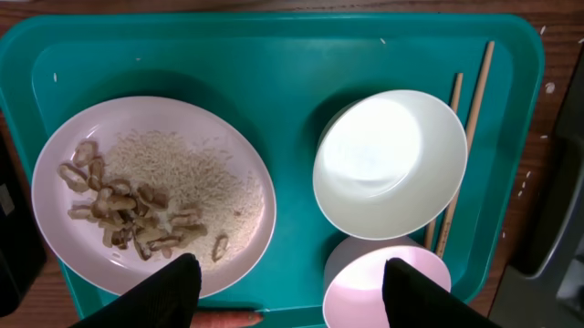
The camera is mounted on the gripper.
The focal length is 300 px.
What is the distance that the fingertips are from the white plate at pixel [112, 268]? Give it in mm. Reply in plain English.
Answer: Distance is 239 millimetres.
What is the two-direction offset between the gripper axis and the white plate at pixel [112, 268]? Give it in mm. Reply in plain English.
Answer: Go 161 millimetres left and 127 millimetres down.
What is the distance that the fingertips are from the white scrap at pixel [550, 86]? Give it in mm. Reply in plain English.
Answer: Distance is 305 millimetres.
